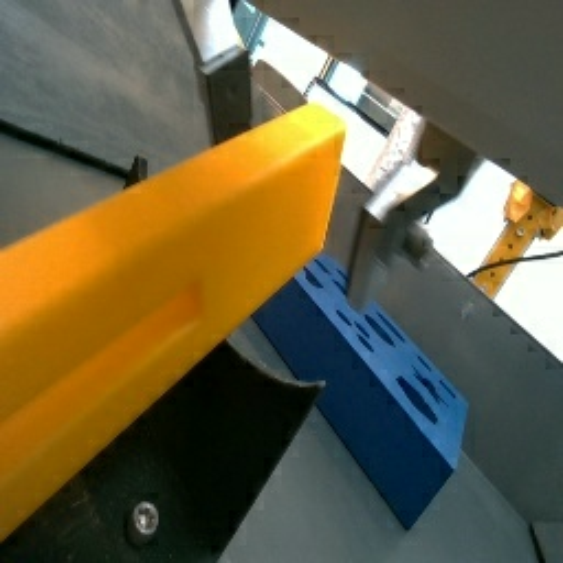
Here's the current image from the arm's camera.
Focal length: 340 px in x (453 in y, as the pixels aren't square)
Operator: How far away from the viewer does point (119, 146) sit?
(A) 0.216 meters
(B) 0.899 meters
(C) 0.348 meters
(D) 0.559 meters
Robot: (C) 0.348 meters
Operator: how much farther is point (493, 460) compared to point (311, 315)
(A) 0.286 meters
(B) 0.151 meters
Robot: (B) 0.151 meters
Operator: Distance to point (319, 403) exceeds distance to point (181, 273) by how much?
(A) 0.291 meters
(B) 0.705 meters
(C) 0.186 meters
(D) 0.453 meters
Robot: (C) 0.186 meters
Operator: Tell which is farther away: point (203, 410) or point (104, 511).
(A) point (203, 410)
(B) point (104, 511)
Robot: (A) point (203, 410)
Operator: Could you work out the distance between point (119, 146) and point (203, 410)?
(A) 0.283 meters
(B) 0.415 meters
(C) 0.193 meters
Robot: (A) 0.283 meters
